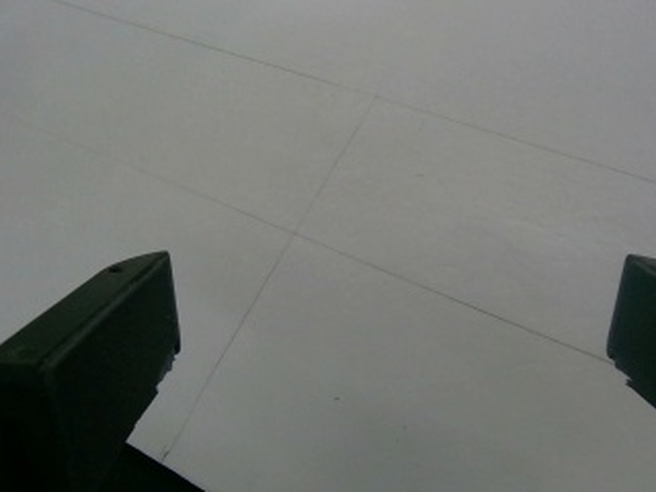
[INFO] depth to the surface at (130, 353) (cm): 7.7
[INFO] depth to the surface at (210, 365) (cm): 18.9
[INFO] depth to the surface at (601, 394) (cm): 16.5
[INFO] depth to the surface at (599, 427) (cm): 16.0
